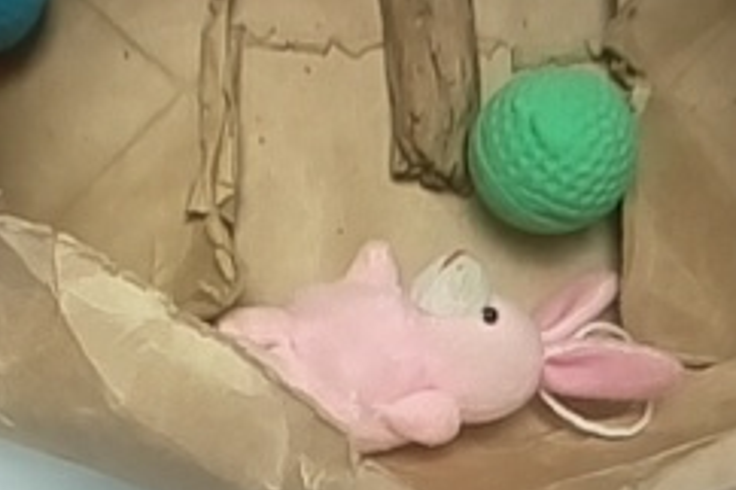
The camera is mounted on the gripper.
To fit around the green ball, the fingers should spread 39mm.
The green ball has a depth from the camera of 229mm.
